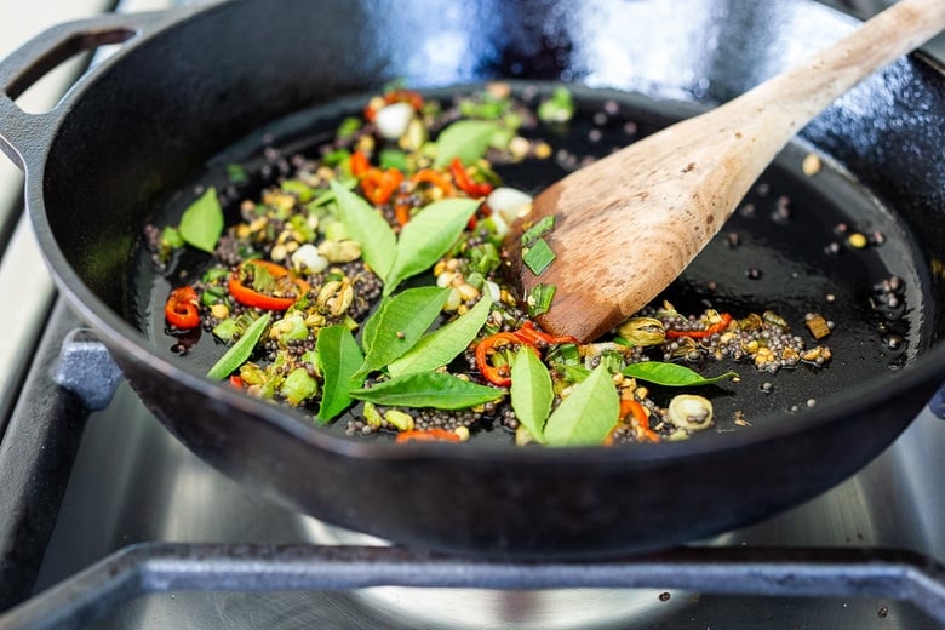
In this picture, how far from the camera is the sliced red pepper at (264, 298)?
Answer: 391 mm.
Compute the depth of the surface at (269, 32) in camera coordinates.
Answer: 453 mm.
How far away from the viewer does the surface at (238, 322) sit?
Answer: 386 mm.
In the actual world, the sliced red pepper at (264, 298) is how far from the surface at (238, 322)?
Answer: 10 mm.
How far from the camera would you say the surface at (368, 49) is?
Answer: 473 mm.
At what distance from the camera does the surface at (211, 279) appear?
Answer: 403 mm.
